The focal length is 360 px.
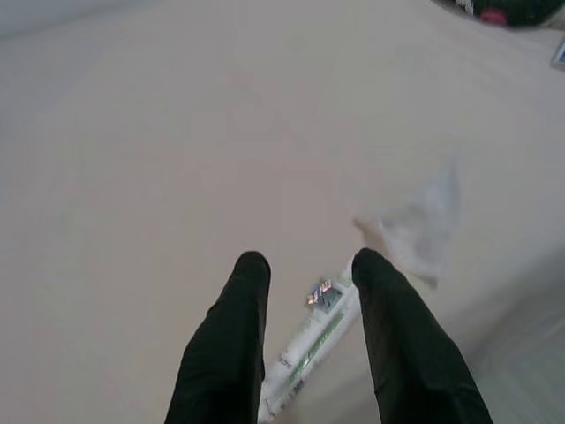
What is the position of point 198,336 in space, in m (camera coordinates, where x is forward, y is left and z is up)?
(0.070, 0.017, -0.024)

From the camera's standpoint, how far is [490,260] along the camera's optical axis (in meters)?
0.318

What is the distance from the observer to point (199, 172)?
16.90 inches

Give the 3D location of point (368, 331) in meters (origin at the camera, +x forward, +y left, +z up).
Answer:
(0.088, -0.021, -0.029)

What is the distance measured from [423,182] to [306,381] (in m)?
0.226

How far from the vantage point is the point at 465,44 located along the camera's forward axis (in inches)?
20.48

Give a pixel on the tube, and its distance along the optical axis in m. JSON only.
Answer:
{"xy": [309, 346], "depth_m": 0.283}

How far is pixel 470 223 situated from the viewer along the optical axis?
1.106ft

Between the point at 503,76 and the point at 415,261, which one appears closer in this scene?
the point at 415,261

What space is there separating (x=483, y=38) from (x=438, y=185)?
30.6cm

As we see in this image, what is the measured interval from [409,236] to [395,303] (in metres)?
0.275

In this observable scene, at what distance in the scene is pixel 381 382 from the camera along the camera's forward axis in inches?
2.98

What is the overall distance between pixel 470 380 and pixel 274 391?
236 mm

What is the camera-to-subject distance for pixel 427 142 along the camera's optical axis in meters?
0.408

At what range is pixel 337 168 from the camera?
15.88 inches

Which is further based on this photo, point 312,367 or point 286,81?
point 286,81

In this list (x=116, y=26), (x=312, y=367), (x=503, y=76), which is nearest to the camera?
(x=312, y=367)

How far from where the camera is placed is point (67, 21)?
83.9 centimetres
